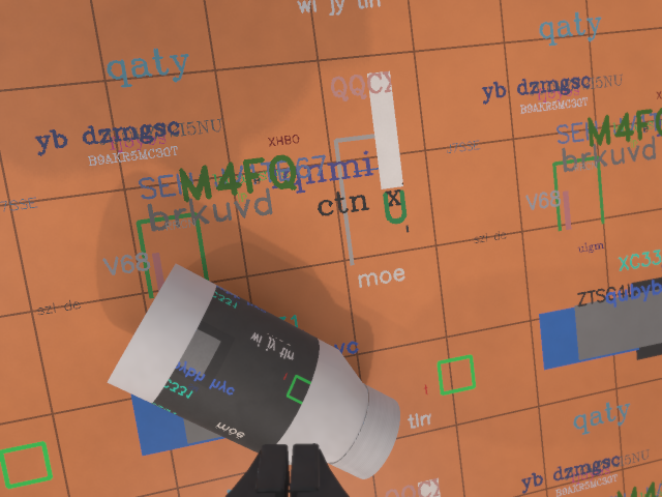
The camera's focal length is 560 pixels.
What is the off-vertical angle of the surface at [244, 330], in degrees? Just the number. 44
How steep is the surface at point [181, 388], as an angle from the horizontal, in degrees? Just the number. 21
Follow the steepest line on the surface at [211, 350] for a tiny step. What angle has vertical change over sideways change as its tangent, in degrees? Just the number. 18
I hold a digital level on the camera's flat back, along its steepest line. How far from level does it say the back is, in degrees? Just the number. 12
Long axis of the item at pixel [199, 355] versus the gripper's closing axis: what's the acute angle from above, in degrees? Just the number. 31
